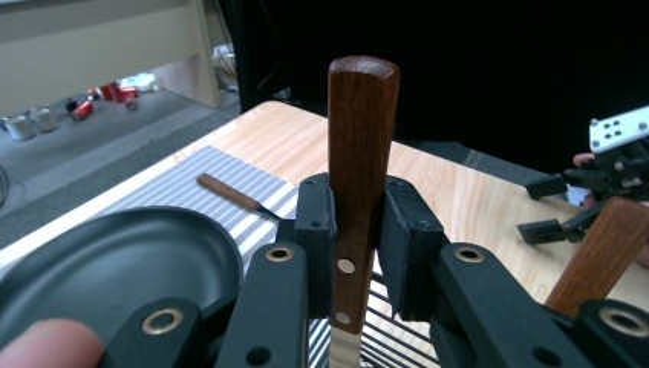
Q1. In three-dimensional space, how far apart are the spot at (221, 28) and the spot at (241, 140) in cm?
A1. 173.3

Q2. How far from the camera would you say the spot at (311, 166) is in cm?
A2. 46.2

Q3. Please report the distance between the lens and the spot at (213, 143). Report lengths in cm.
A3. 50.2

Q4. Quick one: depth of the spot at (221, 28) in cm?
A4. 194.2

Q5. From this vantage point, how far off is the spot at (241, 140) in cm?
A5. 50.8

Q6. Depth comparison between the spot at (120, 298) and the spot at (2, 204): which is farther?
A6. spot at (2, 204)

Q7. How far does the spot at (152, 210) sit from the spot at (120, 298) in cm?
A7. 9.2

